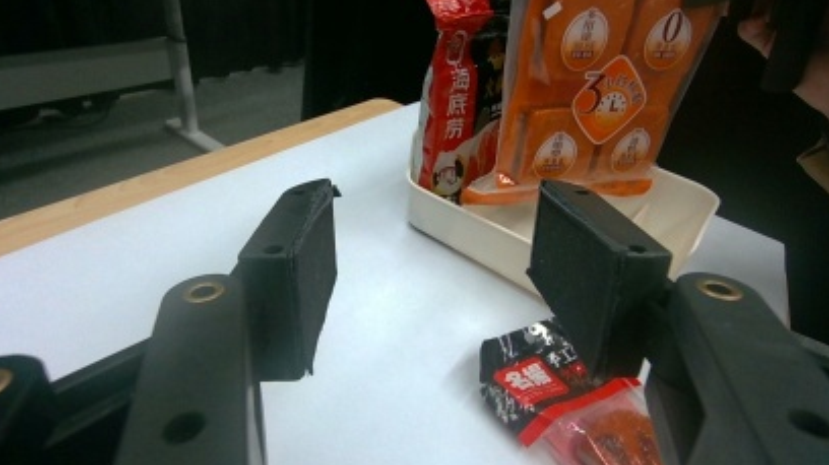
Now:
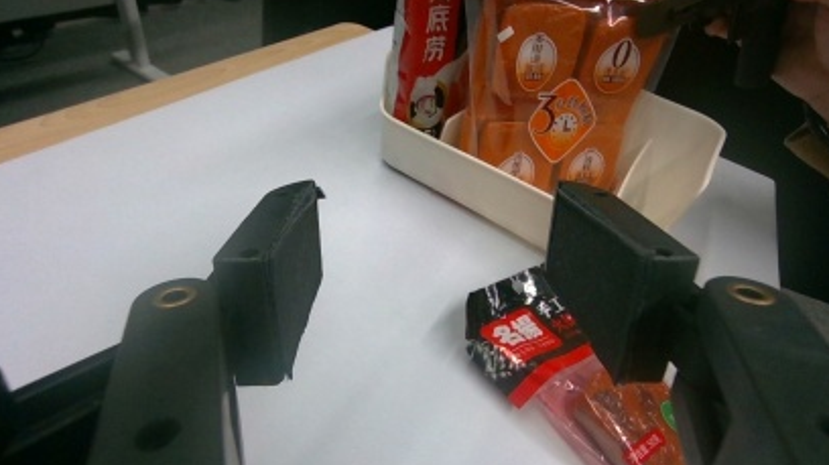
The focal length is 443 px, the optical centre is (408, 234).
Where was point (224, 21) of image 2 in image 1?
[266, 91]
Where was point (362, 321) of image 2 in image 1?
[388, 365]
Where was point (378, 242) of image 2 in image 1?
[403, 295]
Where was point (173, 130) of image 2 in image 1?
[228, 195]
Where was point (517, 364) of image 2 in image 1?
[526, 407]
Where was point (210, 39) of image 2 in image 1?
[252, 108]
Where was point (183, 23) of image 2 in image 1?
[230, 93]
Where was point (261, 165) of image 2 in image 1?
hidden
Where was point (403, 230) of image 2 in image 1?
[425, 285]
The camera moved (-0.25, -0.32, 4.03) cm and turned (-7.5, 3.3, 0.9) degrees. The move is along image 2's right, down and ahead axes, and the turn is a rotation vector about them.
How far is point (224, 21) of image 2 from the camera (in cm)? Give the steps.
In image 1: (266, 91)
Lens distortion: small
Without the rotation = (266, 91) rotated by (7.5, -3.3, -0.9) degrees = (226, 22)
Parallax in x = 226 - 224 = 2 px, too small to triangulate
Depth by eye ~ 217.6 cm
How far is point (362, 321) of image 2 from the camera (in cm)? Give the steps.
In image 1: (388, 365)
Lens distortion: small
Without the rotation = (388, 365) rotated by (7.5, -3.3, -0.9) degrees = (365, 305)
Parallax in y = 305 - 321 = -16 px
Pixels from centre = 305 - 234 = 71 px
Depth = (focal length * move down - pixels from centre * move ahead) / parallax = (443 * (-0.32) - 71 * 4.03) / (-16) = (-141.76 - 286.13) / (-16) = -427.89 / (-16) = 26.7 cm
